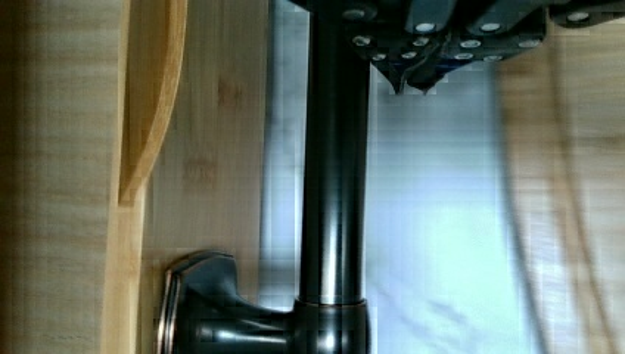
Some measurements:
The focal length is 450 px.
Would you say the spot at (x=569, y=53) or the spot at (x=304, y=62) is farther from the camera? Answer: The spot at (x=304, y=62).
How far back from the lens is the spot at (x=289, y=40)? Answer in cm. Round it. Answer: 23 centimetres.
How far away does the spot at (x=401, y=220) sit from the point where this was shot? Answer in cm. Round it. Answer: 21 centimetres.
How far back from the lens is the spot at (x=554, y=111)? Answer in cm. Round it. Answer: 20 centimetres.
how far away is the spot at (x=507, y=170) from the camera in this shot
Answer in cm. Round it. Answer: 20 centimetres.
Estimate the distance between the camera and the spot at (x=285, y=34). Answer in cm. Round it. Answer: 23 centimetres.
